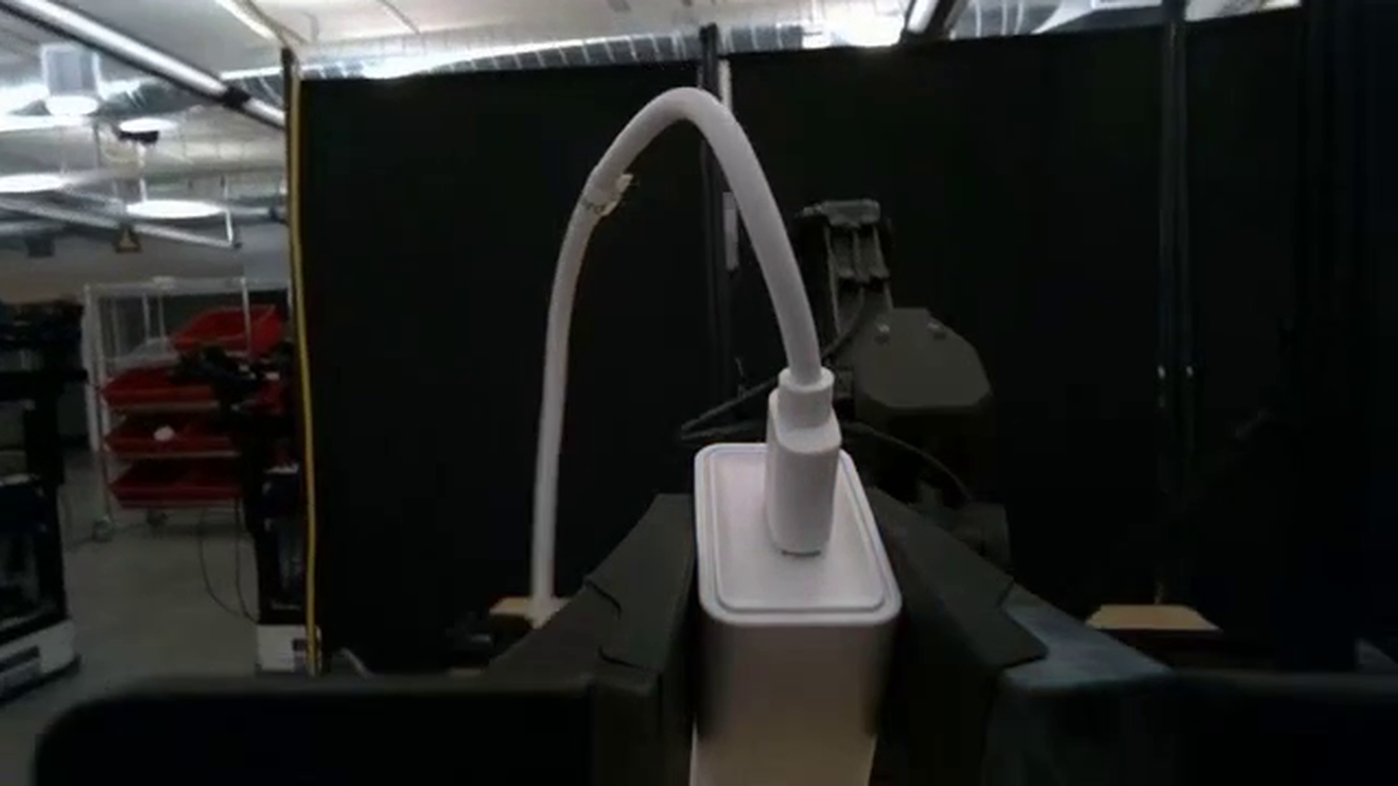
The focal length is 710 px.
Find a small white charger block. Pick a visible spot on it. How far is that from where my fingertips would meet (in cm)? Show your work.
Where the fingertips would meet: pixel (770, 523), depth: about 11.0 cm
Small white charger block: pixel (802, 610), depth: about 7.9 cm
Forward = object depth - fingertip depth = 7.9 - 11.0 = -3.1 cm
Right of the fingertips: about 0.1 cm
Down from the fingertips: about 0.4 cm
Straight-line distance = sqrt(forward^2 + right^2 + down^2) = sqrt((-3.1)^2 + 0.1^2 + 0.4^2) = 3.1 cm
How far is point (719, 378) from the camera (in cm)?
122.5
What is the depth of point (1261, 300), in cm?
121.6
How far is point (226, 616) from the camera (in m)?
2.925
